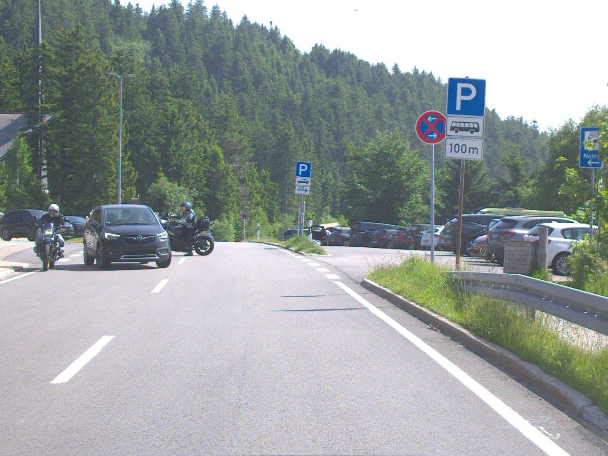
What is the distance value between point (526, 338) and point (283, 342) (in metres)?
2.94

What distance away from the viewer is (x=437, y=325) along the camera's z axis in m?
16.5

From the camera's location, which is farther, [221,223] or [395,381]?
[221,223]

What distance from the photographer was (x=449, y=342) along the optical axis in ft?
48.0

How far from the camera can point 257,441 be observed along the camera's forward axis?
8.46 m

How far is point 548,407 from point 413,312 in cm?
880

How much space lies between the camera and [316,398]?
10269 millimetres

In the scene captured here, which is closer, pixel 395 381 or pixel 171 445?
pixel 171 445

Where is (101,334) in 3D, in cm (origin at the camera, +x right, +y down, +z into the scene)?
(-240, 126, 1546)

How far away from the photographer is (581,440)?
8672mm

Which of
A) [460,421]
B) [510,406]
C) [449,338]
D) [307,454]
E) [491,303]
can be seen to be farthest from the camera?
[491,303]

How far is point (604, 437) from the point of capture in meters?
8.75

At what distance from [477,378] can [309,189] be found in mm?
39135

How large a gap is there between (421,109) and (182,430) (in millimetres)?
15025

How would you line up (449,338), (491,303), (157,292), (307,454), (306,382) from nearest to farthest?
(307,454)
(306,382)
(449,338)
(491,303)
(157,292)

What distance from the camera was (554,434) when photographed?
880 centimetres

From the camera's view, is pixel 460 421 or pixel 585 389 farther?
pixel 585 389

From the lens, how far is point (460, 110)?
2022 centimetres

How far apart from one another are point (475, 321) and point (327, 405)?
17.7 feet

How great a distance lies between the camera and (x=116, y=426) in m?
8.97

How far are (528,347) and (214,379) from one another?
10.4ft

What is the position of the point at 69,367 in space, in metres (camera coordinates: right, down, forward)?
(-2.20, 1.30, 12.19)

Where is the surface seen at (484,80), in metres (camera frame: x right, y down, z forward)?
(2.80, -2.28, 20.18)
